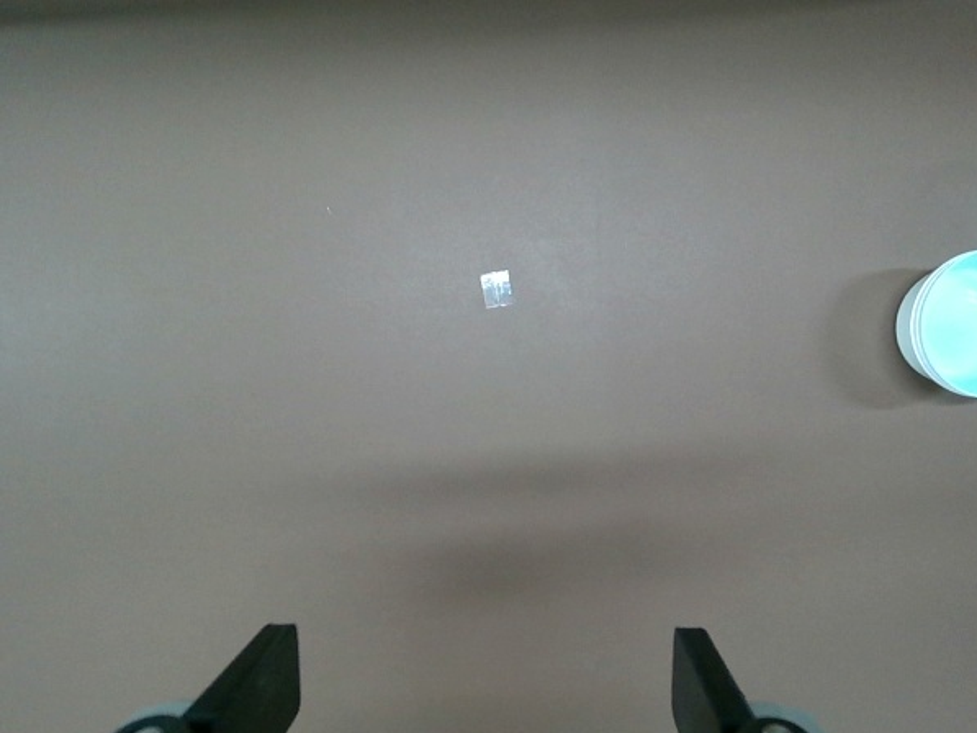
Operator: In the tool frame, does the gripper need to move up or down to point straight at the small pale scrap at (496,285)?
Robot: To aim directly at the small pale scrap at (496,285), the end effector must shift, in its own frame, up.
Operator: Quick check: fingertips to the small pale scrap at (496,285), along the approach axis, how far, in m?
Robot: The small pale scrap at (496,285) is 0.401 meters ahead.
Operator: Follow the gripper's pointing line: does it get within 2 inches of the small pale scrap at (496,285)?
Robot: no
